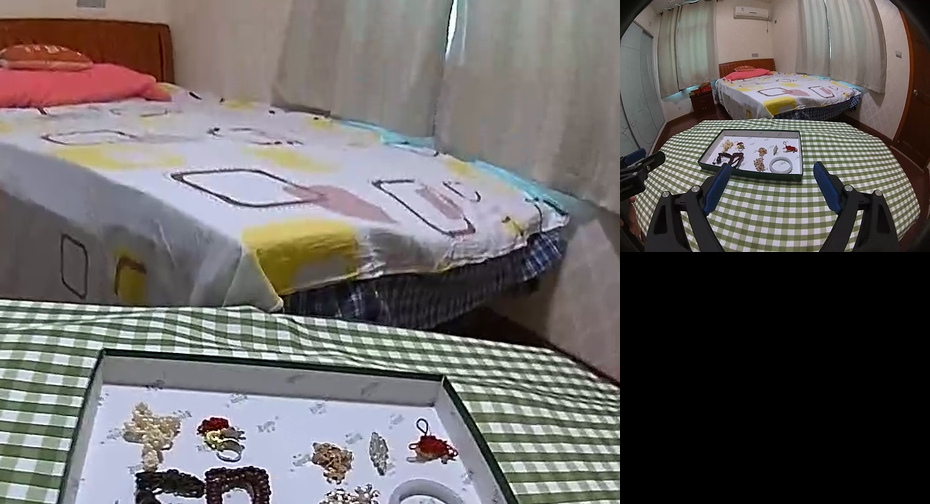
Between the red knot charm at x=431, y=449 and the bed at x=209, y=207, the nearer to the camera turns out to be the red knot charm.
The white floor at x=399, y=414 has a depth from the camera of 50 centimetres.
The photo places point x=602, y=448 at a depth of 52 centimetres.
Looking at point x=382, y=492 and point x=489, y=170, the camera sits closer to point x=382, y=492.
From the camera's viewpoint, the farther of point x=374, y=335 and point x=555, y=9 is point x=555, y=9.
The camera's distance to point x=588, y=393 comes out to 68 centimetres.
